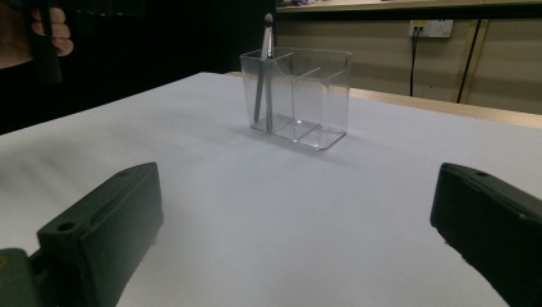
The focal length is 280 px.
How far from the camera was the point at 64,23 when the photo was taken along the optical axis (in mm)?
348

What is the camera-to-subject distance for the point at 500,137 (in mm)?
314

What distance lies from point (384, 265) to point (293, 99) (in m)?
0.20

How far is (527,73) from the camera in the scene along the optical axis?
3.648 feet

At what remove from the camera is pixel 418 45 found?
4.239 feet

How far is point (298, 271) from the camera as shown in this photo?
191 millimetres

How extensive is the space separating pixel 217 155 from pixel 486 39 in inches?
52.98

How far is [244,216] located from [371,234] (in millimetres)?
105

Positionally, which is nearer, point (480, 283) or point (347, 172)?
point (480, 283)

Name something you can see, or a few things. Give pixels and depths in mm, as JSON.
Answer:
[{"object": "organizer", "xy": [297, 96], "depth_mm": 313}]

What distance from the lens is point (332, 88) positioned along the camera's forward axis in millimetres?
299

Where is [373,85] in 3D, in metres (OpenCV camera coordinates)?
(0.567, -0.376, 1.510)

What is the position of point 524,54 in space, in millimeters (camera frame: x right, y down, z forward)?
(1010, -395, 1094)

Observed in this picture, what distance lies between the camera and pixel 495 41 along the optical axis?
3.712 ft

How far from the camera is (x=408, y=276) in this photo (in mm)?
179

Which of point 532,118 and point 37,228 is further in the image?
point 532,118

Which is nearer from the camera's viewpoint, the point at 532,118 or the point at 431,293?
the point at 431,293

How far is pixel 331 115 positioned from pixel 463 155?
14.3 centimetres
